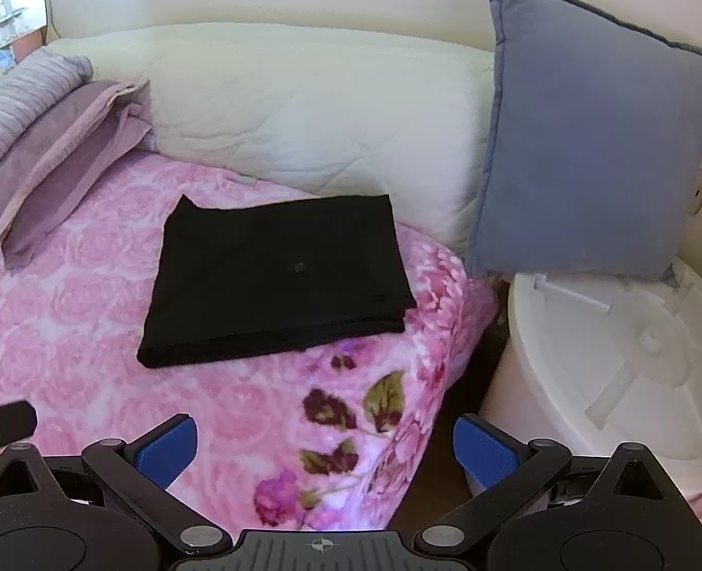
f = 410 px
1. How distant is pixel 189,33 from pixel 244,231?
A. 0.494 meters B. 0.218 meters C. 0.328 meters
A
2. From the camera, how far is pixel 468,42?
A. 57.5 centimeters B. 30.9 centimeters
A
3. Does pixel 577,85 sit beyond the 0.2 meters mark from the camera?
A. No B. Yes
B
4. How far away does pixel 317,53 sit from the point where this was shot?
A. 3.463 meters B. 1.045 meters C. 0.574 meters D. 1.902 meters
C
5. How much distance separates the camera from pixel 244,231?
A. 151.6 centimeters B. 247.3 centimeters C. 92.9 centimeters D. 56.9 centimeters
D
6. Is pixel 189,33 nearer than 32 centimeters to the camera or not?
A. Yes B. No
B
